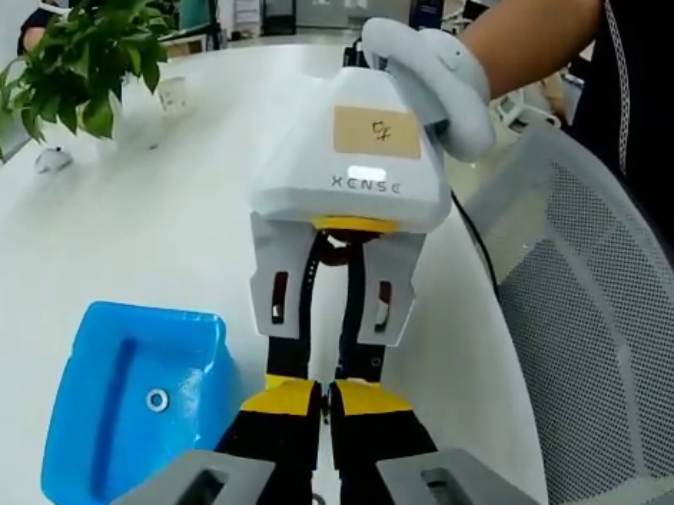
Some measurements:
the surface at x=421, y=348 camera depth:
237 mm
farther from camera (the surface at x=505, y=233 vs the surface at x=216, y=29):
The surface at x=216, y=29
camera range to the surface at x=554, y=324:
242 mm
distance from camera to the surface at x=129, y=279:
261 mm
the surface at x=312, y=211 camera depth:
89 mm
